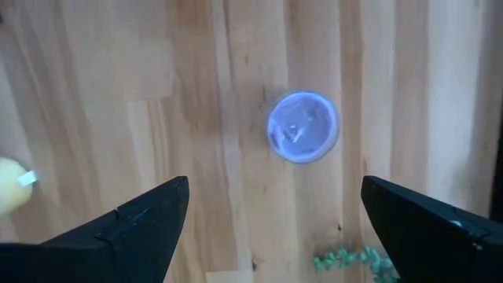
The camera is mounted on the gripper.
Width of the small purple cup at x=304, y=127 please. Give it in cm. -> Maybe 5.2 cm.
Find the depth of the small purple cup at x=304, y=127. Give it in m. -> The small purple cup at x=304, y=127 sits about 0.185 m away.
